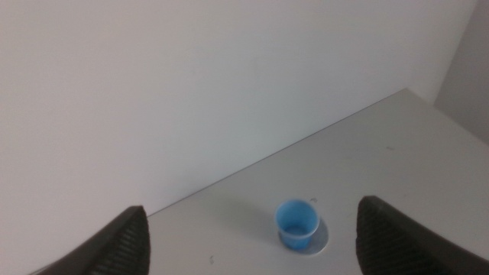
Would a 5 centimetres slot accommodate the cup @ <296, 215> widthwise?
no
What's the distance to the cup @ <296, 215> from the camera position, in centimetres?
62.8 centimetres
